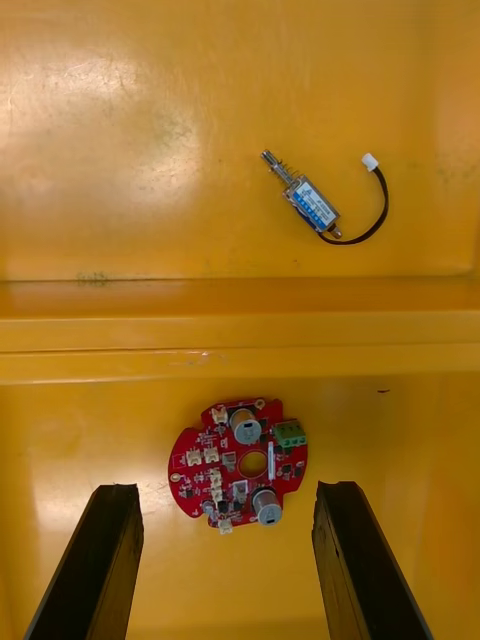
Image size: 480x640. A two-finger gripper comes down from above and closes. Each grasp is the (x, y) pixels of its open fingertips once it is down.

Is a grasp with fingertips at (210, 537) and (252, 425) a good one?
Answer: No

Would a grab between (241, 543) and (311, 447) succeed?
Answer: Yes

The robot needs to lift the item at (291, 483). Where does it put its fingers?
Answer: [[167, 430], [308, 435]]

